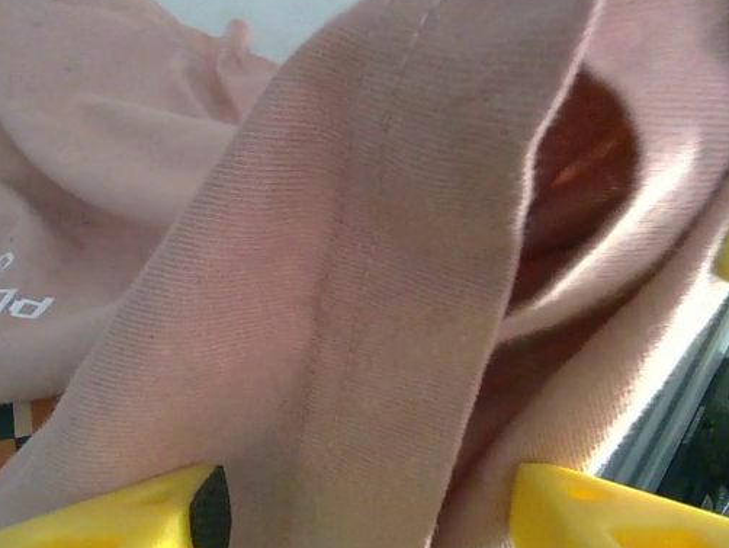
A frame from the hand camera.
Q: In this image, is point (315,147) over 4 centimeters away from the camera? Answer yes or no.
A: Yes
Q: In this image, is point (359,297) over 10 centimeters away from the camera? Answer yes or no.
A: No
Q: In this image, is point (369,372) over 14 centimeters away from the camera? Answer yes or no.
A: No
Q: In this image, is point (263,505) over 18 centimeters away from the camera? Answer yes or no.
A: No
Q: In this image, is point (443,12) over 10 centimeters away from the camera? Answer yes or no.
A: No
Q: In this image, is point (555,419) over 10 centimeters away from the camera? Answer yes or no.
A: No
